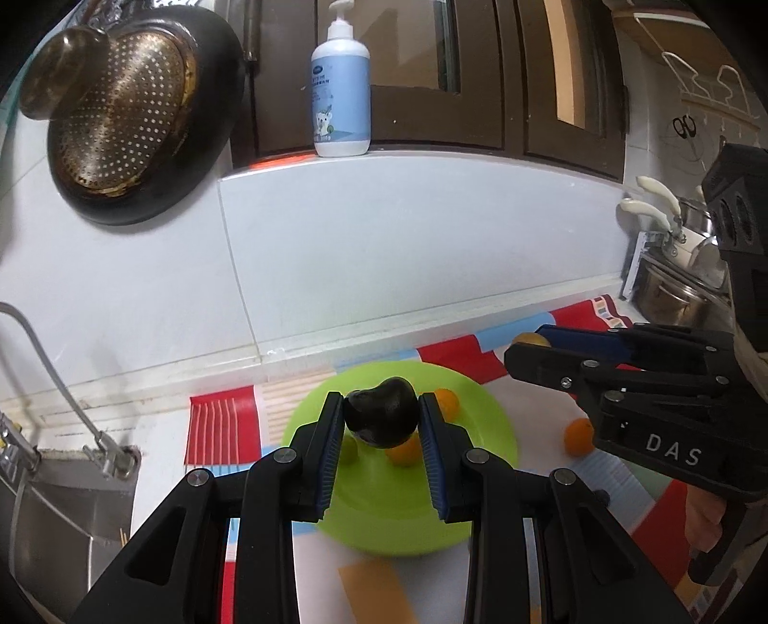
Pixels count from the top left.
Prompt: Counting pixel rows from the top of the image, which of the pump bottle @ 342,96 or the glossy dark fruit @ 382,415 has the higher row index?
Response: the glossy dark fruit

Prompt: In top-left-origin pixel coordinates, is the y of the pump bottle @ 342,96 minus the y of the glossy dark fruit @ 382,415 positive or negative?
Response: negative

